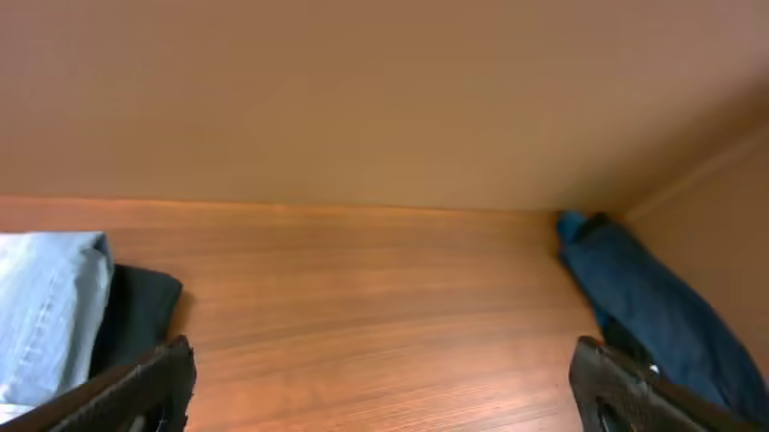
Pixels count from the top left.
For alignment with the shorts at <48, 313>, is a rightward move of the end effector required?
Answer: no
How far is the black garment at <136, 311> from where the fingertips are?
Answer: 44.4 cm
Give the depth of the shorts at <48, 313> relative to the camera.
Answer: 35.2 cm
